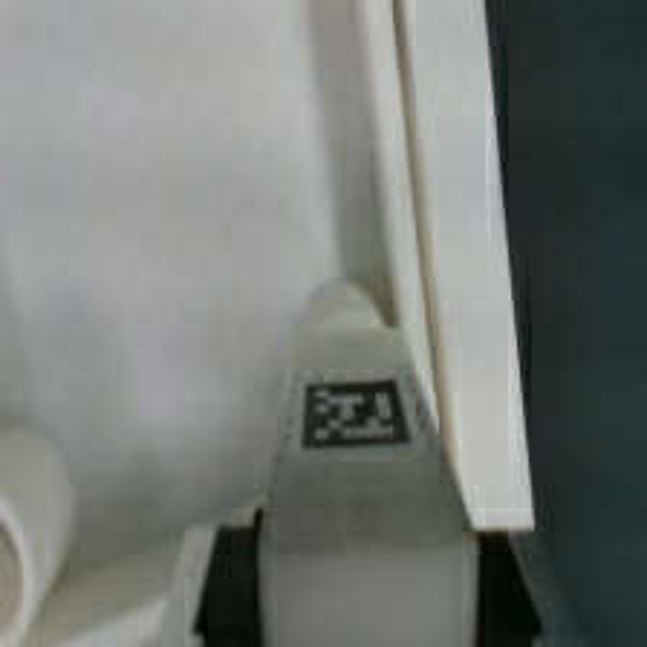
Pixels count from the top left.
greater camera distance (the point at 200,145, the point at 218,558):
the point at 200,145
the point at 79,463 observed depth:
15.9 cm
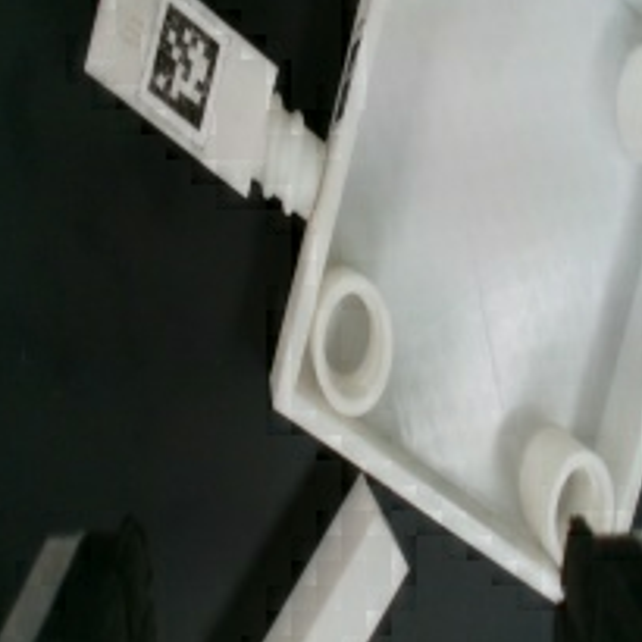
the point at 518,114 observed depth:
23.2 cm
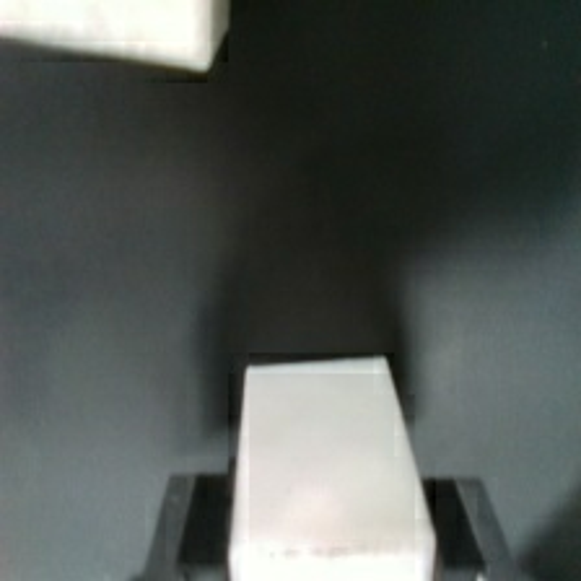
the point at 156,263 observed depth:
8.2 cm
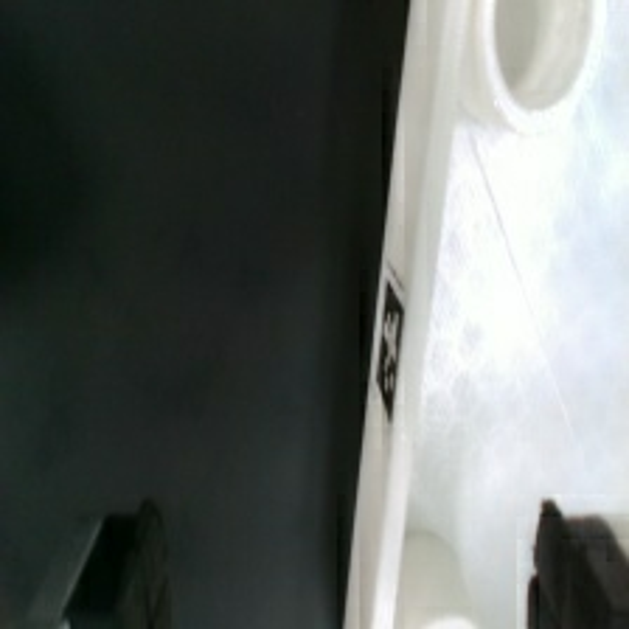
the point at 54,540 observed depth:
15.3 cm
